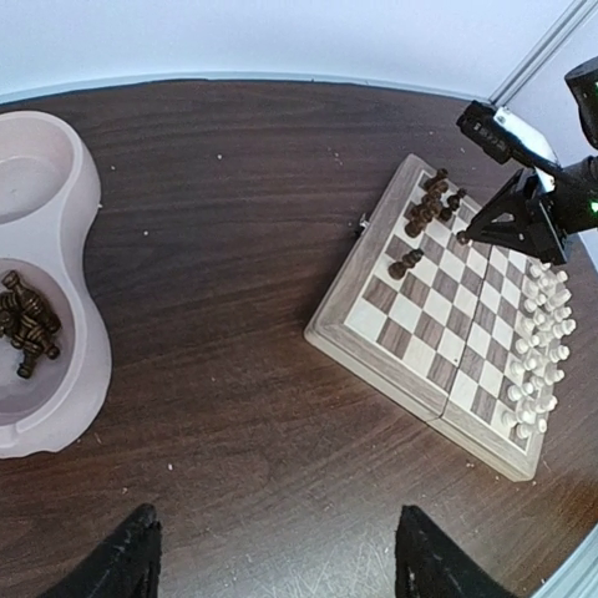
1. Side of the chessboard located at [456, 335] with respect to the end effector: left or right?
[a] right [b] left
[a]
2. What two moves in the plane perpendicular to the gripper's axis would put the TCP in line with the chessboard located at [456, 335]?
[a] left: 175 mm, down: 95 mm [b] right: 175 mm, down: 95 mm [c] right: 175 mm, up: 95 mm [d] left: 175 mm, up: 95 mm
[b]
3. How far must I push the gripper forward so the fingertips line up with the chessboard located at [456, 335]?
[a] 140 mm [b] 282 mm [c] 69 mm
[b]
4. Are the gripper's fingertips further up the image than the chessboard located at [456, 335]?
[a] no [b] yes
[a]
